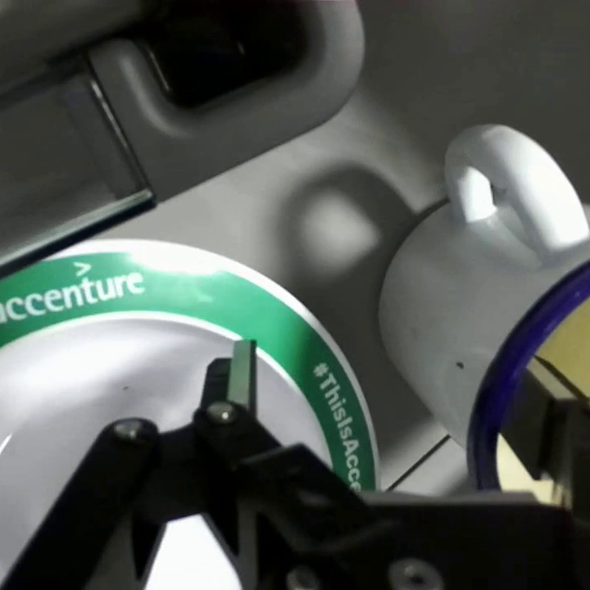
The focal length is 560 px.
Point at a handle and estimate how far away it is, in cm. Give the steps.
Pixel: (496, 158)
Edge pixels: (446, 156), (585, 217)
Size in the image = √((585 − 446)² + (217 − 156)²) = 152 px
True size ≈ 3.7 cm
Distance = focal length × true size / size in the image = 560 × 3.7 / 152 = 13.6 cm
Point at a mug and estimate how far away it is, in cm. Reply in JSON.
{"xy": [532, 275], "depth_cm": 12.9}
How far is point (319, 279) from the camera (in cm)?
19.0
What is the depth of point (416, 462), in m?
0.226
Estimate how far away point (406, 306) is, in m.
0.176
